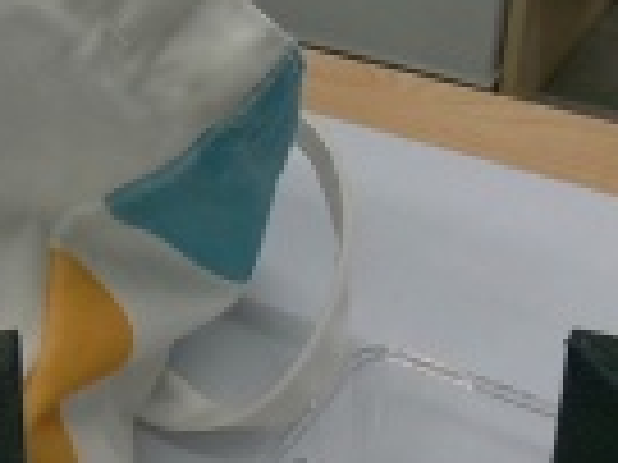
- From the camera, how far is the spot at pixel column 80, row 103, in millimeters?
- Approx. 219 mm.
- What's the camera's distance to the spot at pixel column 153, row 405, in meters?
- Approx. 0.339 m.
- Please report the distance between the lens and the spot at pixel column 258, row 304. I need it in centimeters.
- Approx. 39.2 cm.
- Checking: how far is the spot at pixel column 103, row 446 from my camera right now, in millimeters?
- Approx. 288 mm.
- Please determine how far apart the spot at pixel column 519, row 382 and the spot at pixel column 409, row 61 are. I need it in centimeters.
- Approx. 136.1 cm.
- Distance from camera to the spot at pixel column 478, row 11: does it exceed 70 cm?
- Yes.
